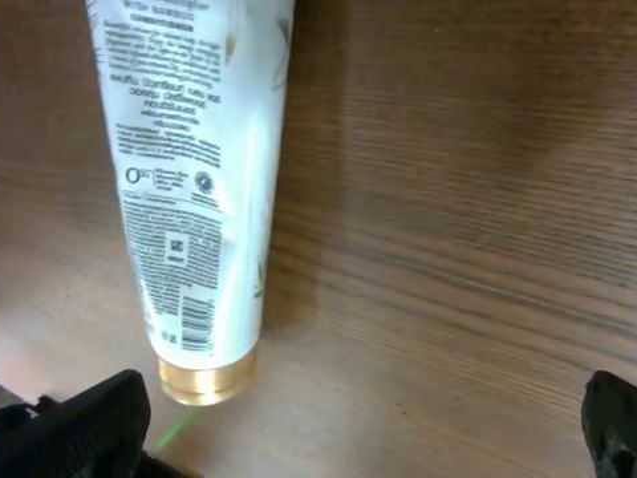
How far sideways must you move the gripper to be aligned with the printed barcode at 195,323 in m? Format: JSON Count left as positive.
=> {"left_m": 0.067}
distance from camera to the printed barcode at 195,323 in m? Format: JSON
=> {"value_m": 0.174}
